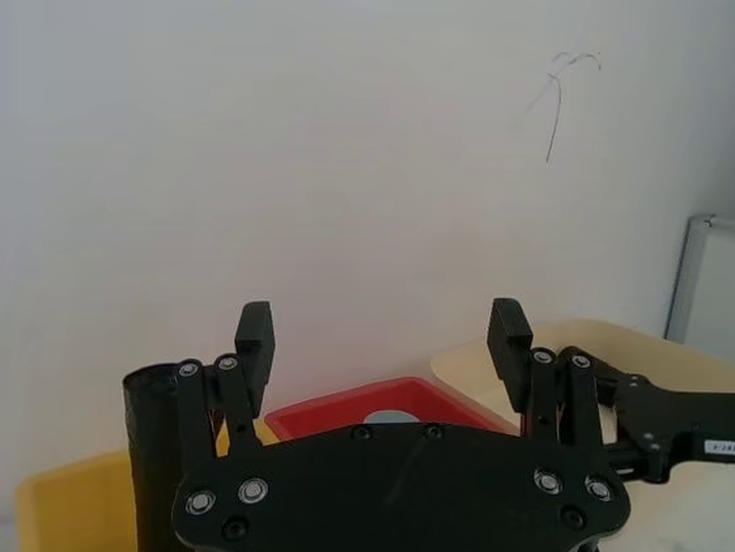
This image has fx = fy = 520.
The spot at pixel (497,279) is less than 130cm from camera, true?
yes

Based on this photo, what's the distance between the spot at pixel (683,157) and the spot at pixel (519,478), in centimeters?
roughly 97.1cm

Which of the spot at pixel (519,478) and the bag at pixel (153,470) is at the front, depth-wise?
the spot at pixel (519,478)

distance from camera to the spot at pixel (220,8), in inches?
roughly 16.4in

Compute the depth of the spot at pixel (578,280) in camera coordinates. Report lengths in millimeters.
roughly 808mm

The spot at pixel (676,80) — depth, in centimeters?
roughly 81.9cm

